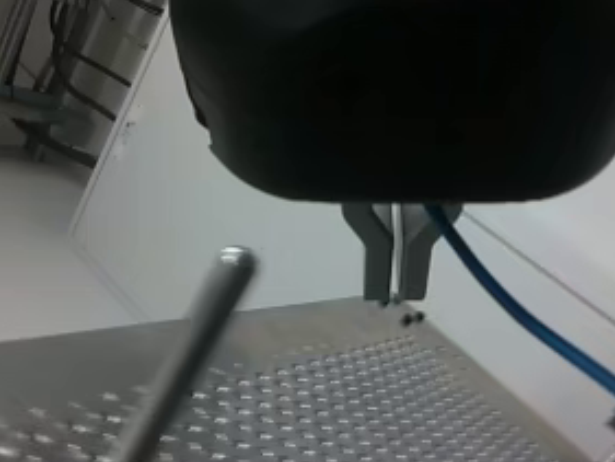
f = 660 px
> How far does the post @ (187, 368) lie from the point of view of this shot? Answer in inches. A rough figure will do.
8 inches
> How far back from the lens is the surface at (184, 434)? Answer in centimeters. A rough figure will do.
35 centimeters
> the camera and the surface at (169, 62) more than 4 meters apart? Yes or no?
no
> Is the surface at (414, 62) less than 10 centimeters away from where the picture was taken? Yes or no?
yes
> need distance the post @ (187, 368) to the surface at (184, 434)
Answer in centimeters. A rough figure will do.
17 centimeters
